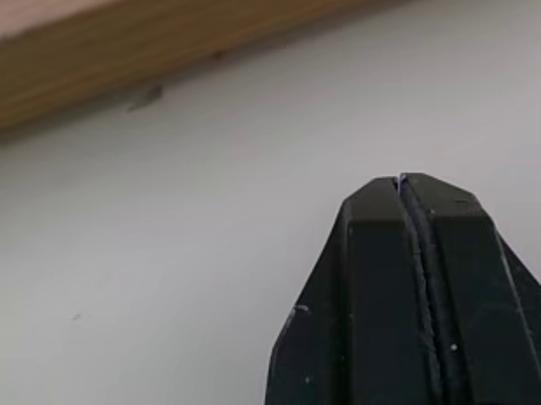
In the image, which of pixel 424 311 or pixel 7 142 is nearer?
pixel 424 311

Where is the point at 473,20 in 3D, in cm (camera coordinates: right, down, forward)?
(4.0, -3.6, 12.9)

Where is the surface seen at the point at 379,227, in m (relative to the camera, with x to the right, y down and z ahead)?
(0.012, 0.003, 0.074)

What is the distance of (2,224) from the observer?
0.384ft

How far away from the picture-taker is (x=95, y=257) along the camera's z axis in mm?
114

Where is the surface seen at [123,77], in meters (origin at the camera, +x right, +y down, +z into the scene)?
(-0.025, -0.022, 0.120)

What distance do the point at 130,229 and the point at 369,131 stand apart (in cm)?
4.4

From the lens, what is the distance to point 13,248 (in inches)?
4.55

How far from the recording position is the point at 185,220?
116mm

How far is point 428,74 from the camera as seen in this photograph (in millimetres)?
125

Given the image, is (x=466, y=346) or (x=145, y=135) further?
(x=145, y=135)

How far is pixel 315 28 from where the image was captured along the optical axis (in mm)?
129

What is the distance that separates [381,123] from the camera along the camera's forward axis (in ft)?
0.400

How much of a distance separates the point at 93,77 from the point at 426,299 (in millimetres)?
73

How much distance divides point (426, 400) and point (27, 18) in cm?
8.0

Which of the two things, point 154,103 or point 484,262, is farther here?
point 154,103

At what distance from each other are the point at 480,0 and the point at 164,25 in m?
0.063

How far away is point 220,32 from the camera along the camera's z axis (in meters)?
0.119

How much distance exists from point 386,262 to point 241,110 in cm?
6.0

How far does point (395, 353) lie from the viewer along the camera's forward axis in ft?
0.207
